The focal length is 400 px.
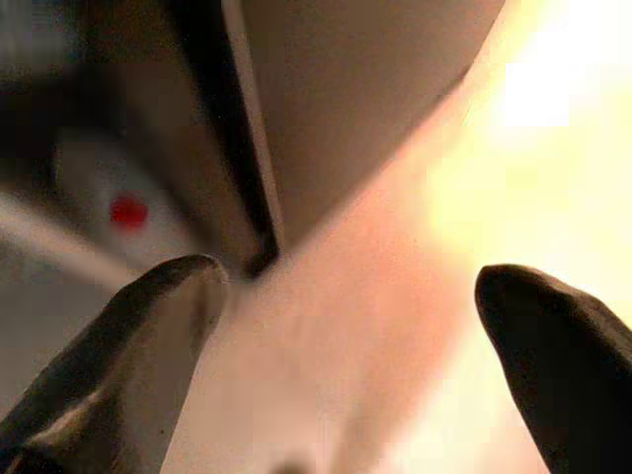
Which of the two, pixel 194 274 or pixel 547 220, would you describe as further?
pixel 547 220

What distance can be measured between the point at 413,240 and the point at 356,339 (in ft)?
0.74

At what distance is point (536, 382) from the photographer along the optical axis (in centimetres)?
7.9

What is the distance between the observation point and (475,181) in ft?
2.73

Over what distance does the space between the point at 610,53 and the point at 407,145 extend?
53.6 cm

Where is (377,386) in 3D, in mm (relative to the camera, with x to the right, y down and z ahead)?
(104, 264, 685)

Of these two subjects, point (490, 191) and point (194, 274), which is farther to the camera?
point (490, 191)

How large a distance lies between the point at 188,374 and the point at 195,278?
0.02 metres

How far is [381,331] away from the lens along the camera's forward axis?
28.36 inches

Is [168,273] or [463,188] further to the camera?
[463,188]

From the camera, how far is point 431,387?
26.85 inches

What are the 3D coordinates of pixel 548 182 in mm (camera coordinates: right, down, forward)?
(484, -107, 832)

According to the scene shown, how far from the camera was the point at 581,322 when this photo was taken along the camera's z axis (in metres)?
0.07

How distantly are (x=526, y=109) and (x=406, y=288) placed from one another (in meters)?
0.50

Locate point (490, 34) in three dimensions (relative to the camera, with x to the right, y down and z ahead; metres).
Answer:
(0.374, -0.431, 0.858)

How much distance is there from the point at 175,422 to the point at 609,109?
1089 mm

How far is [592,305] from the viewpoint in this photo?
73mm

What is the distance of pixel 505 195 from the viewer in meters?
0.82

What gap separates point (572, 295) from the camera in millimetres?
76

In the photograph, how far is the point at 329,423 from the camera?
66.8cm

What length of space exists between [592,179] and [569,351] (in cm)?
94.1
